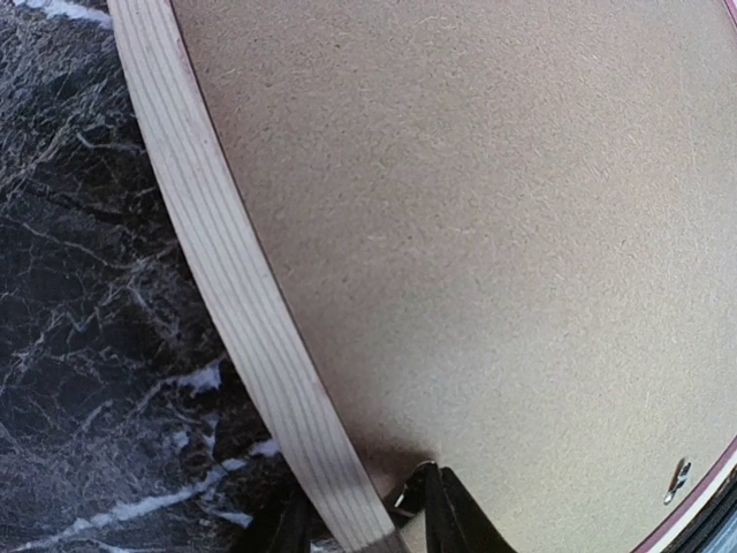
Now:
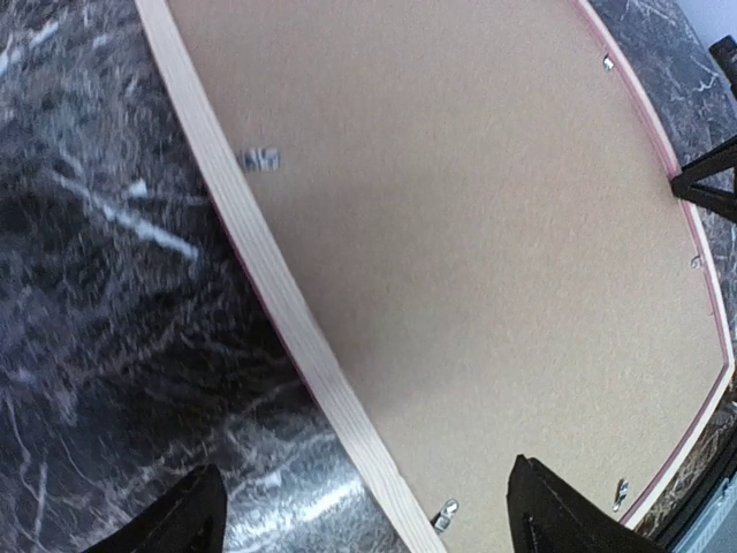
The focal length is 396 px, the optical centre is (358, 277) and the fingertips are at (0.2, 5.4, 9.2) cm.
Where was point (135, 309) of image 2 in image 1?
[24, 108]
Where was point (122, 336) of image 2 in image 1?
[4, 149]
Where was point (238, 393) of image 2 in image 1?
[150, 220]
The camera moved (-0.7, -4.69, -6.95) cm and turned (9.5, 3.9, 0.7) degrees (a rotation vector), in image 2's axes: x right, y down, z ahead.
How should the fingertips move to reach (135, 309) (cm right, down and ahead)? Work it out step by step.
Match in image 1: (24, 108)
Lens distortion: too large to triangulate
Depth by eye ≈ 14.6 cm
Right of the camera ≈ -9.3 cm
Down from the camera ≈ 1.3 cm
From the fingertips = (right, down, depth) − fingertips = (-9.3, 1.3, 14.6) − (0.2, 5.4, 9.2) = (-9.5, -4.1, 5.4) cm
Between the fingers? no
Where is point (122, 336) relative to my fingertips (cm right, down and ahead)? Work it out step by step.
Match in image 1: (4, 149)
Lens distortion: too large to triangulate
Depth by eye ≈ 14.3 cm
Right of the camera ≈ -9.8 cm
Down from the camera ≈ 2.4 cm
From the fingertips = (right, down, depth) − fingertips = (-9.8, 2.4, 14.3) − (0.2, 5.4, 9.2) = (-10.0, -3.0, 5.1) cm
Between the fingers? no
